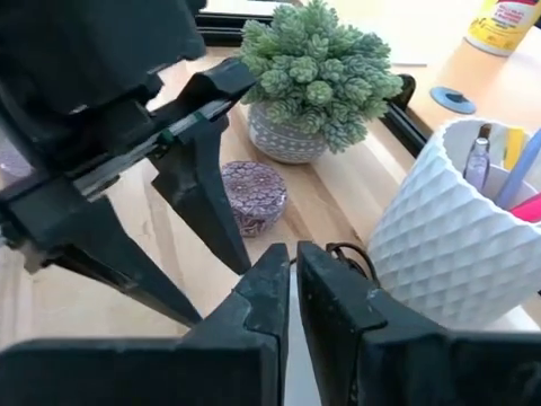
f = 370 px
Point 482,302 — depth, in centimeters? 24.7
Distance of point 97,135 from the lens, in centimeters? 15.3
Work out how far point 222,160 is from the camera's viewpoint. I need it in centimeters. 35.7
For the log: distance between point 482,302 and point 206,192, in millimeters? 195
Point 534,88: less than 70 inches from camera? yes
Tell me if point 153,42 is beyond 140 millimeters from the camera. no
